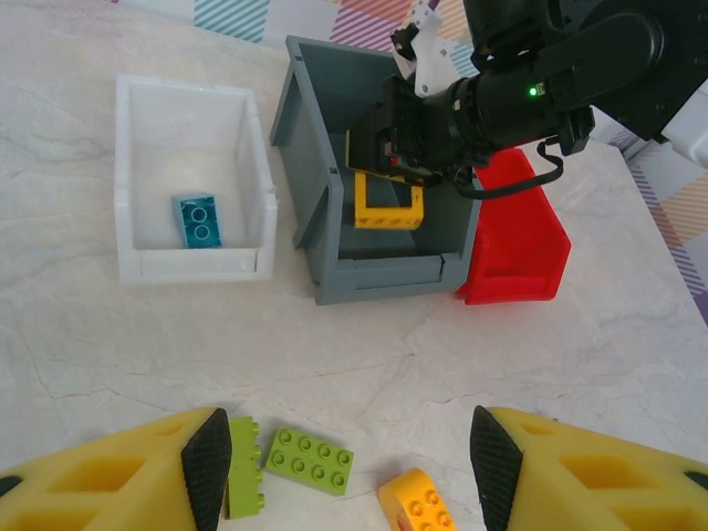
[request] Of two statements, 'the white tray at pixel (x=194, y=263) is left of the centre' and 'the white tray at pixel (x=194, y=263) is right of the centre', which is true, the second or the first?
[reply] The first.
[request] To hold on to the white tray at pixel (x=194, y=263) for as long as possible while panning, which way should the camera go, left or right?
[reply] Left.
